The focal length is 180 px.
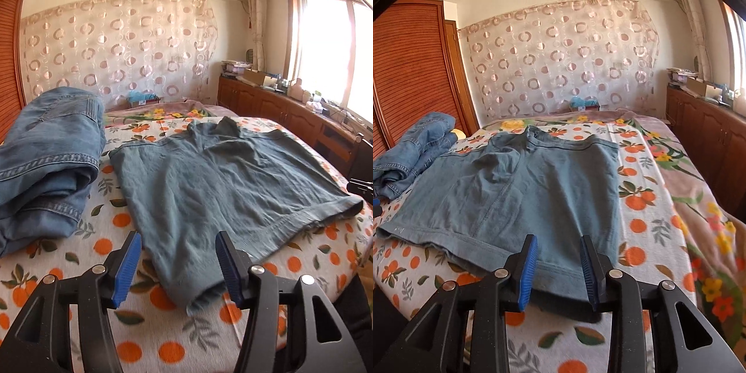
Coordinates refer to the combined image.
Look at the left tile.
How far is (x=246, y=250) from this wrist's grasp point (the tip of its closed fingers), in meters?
0.086

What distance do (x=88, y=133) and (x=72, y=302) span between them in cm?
18.1

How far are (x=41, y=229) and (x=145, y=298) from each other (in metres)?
0.125

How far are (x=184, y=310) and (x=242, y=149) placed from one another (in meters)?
0.271

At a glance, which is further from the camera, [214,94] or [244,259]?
[214,94]

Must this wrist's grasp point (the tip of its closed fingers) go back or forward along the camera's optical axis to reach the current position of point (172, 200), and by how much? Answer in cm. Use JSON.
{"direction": "forward", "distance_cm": 8.3}

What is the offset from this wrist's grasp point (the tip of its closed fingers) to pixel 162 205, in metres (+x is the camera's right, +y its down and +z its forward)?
(-0.021, -0.017, 0.077)

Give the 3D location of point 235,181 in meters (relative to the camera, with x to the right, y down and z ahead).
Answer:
(0.073, -0.008, 0.259)

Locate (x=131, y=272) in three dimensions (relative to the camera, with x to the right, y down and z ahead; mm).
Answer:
(-31, 49, 89)

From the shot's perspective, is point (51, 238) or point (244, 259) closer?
point (244, 259)

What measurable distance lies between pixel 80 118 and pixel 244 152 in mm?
266

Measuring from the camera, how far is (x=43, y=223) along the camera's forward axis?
135 millimetres

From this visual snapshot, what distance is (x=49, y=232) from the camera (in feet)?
0.453

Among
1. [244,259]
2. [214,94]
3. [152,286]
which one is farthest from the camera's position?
[214,94]

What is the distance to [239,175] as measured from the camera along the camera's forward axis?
0.890ft

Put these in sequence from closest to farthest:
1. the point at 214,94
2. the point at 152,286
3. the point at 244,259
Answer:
the point at 244,259 < the point at 152,286 < the point at 214,94

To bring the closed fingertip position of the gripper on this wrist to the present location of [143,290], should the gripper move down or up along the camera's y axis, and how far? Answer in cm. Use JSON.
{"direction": "down", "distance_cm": 5.4}

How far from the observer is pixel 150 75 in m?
1.722

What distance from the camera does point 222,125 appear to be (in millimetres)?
378

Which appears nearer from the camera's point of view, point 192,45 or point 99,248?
point 99,248

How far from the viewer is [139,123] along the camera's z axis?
0.403m

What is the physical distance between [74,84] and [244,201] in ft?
6.771

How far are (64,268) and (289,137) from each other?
20.27 inches

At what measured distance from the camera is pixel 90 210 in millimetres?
199

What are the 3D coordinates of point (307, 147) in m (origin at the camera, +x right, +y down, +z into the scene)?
(0.348, -0.115, 0.414)

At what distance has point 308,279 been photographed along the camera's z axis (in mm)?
61

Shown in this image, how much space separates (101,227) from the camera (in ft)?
0.603
